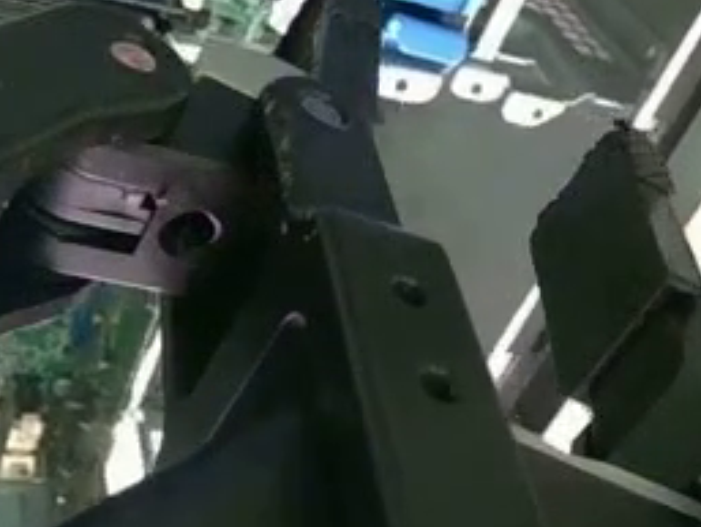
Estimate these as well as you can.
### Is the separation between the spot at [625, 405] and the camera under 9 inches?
yes

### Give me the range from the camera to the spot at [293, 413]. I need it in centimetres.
8.2 centimetres

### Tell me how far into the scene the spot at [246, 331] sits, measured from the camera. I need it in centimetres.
10.1 centimetres

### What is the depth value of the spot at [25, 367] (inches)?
17.9 inches

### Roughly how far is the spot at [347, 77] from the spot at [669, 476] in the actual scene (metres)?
0.058 metres

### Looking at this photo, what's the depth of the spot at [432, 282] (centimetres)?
9.0 centimetres

